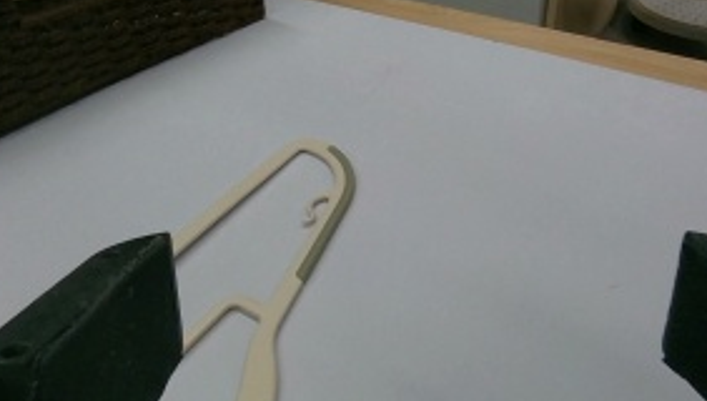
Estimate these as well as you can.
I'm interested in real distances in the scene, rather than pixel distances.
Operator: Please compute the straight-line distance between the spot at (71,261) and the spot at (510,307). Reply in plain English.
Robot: It's about 239 mm.
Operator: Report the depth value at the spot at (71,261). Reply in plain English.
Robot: Close to 309 mm.
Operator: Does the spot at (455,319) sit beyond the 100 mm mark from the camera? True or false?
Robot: True
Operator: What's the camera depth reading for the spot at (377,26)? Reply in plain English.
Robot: It's 533 mm away.
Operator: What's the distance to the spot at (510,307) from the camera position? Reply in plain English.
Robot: Estimated at 256 mm.
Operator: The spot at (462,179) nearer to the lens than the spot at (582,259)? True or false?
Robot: False
